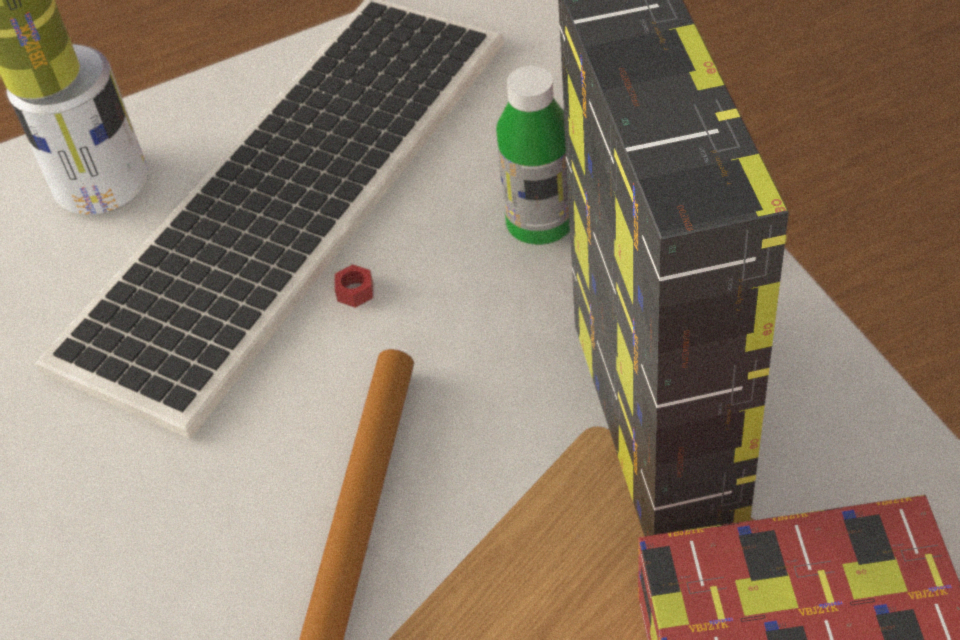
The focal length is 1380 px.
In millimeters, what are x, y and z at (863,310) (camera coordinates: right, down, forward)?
(562, -14, 2018)

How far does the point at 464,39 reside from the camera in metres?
1.113

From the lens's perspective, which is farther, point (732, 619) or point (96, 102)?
point (96, 102)

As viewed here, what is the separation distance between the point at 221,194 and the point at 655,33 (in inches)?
17.45

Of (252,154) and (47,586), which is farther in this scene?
(252,154)

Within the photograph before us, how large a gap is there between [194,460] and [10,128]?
1737 millimetres

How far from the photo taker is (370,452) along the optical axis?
0.852 metres

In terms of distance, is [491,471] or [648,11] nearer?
[648,11]

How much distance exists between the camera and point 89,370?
0.926m

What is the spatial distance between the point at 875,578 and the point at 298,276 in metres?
0.447

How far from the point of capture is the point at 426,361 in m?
0.927

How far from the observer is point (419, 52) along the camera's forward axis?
3.633 feet

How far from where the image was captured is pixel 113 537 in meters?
0.859

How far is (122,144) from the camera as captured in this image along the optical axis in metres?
1.013

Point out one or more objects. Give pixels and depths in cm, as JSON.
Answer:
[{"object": "can", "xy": [85, 140], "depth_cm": 98.5}, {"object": "nut", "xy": [351, 278], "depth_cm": 97.2}]

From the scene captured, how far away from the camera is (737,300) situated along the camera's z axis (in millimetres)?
641

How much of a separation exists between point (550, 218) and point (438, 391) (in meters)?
0.152

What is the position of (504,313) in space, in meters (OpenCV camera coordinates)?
(0.017, -0.004, 0.948)
